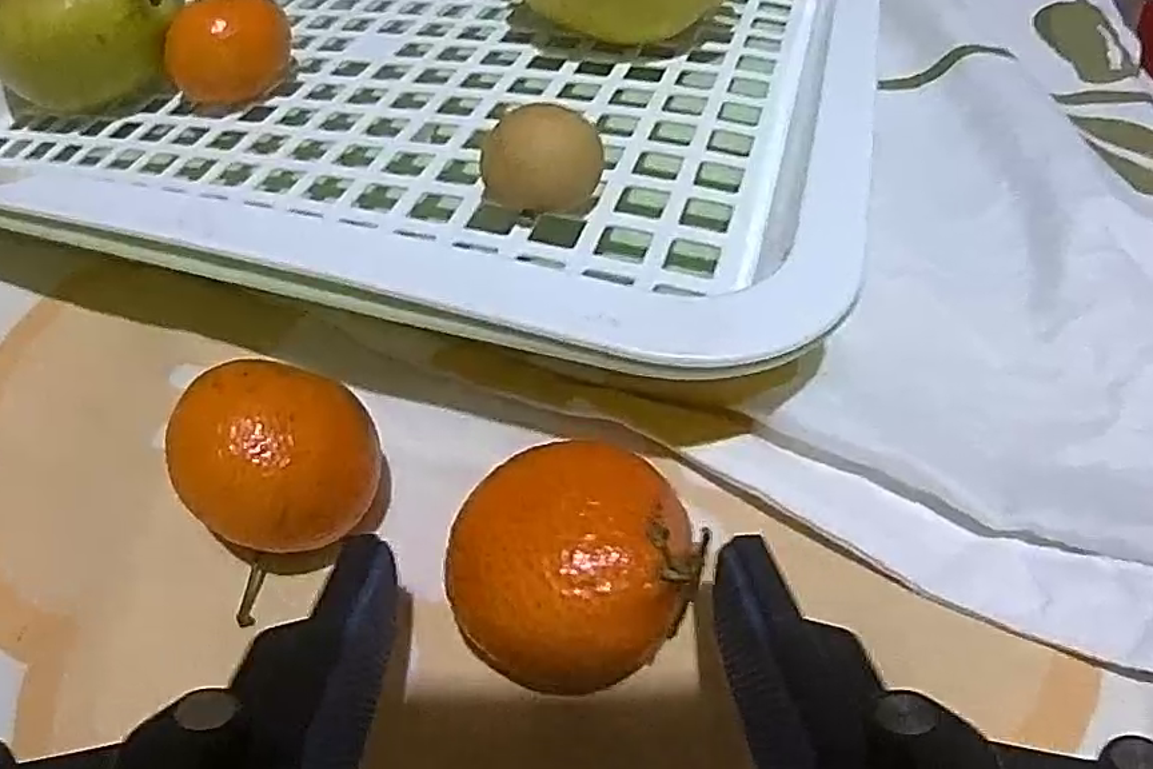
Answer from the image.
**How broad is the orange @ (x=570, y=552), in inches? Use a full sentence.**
The real-world width of the orange @ (x=570, y=552) is close to 1.5 in.

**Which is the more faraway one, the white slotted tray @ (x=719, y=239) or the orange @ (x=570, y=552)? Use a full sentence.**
Checking the white slotted tray @ (x=719, y=239) against the orange @ (x=570, y=552), the farther from the camera turns out to be the white slotted tray.

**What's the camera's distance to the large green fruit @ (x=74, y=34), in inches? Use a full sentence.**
From where the picture was taken, the large green fruit @ (x=74, y=34) is about 8.4 in away.

